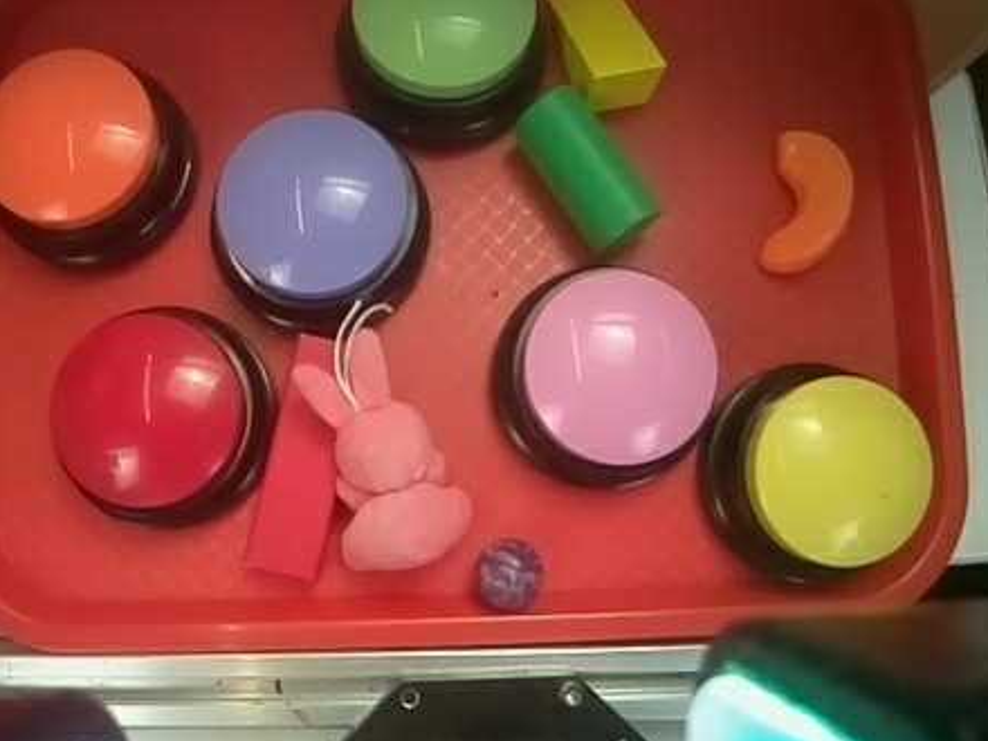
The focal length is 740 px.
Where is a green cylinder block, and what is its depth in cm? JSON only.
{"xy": [589, 165], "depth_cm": 28.0}
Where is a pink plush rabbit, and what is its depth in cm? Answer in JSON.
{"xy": [382, 465], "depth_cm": 27.0}
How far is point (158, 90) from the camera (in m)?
0.29
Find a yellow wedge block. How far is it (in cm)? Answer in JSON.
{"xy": [602, 43], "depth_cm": 29.5}
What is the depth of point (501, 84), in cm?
28.5
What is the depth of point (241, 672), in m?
0.29
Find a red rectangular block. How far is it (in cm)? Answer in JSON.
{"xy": [293, 488], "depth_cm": 28.7}
